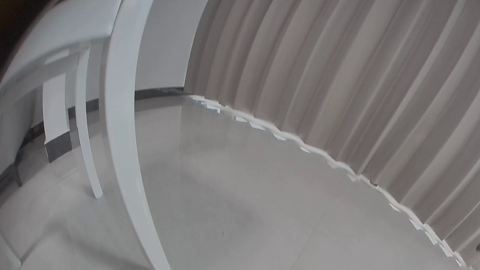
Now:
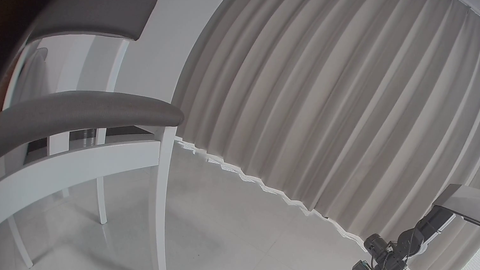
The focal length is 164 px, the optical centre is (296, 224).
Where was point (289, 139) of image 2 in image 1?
[334, 88]
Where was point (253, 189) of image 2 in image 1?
[290, 148]
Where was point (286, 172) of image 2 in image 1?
[328, 132]
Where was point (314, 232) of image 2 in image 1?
[366, 202]
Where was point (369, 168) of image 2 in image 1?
[430, 130]
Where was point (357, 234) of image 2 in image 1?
[410, 206]
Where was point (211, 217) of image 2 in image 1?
[241, 179]
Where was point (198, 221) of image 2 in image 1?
[224, 185]
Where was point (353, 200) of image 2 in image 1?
[409, 167]
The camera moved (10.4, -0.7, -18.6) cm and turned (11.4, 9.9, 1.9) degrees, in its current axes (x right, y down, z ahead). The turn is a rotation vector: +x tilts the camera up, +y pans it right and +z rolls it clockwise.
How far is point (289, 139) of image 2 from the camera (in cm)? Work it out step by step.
In image 1: (334, 88)
Lens distortion: too large to triangulate
Depth by eye: about 116.7 cm
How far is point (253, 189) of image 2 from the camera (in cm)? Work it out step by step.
In image 1: (290, 148)
Lens distortion: small
Corrected for the turn = (290, 148) rotated by (-11.4, -9.9, -1.9) degrees = (261, 184)
Shift in x = 261 - 253 = 8 px, too small to triangulate
Depth by eye: about 122.7 cm
